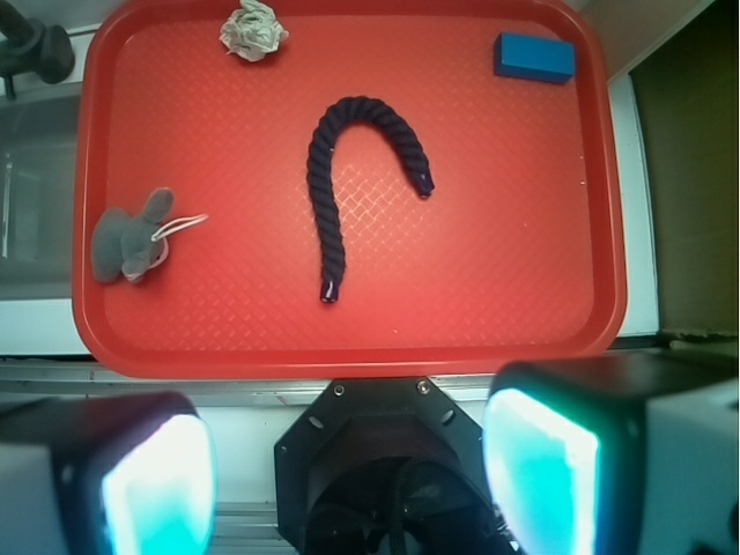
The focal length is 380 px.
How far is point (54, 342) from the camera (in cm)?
28.6
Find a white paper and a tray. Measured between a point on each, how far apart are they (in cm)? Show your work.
White paper: at (254, 31), depth ≈ 26.7 cm
Tray: at (346, 341), depth ≈ 28.1 cm
Difference in the image plane ≈ 23.5 cm
Depth difference = 28.1 − 26.7 = 1.4 cm
Total distance = √(difference in the image plane² + depth difference²) = √(23.5² + 1.4²) = 23.5 cm
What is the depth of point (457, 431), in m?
0.257
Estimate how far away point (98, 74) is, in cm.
28.1
